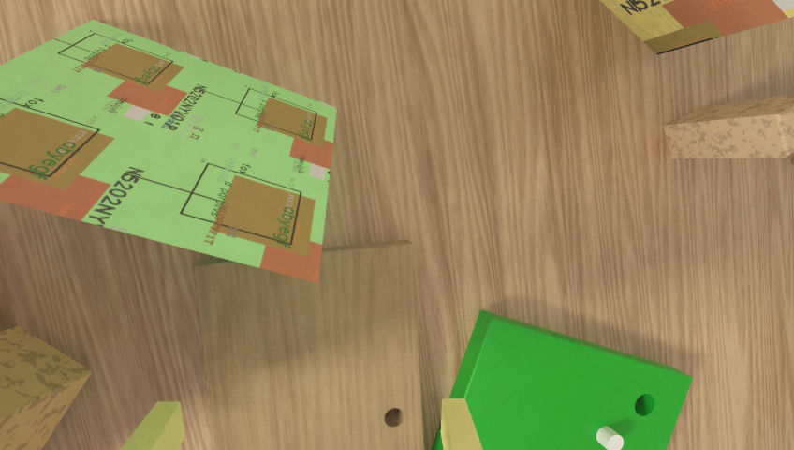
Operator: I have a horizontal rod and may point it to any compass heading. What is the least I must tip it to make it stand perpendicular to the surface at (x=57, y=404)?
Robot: 14°
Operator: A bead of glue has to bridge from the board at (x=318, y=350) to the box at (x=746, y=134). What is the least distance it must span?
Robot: 5 inches
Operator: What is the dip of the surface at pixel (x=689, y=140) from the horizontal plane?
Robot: 90°
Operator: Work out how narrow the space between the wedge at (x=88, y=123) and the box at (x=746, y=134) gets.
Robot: 6 inches
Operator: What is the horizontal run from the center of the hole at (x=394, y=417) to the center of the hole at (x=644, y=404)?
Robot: 5 inches
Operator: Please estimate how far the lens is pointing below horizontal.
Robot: 75°
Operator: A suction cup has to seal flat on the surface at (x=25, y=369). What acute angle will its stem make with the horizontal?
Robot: 0°
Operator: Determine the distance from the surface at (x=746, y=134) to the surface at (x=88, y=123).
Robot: 9 inches
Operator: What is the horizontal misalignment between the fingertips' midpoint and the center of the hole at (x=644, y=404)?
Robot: 7 inches
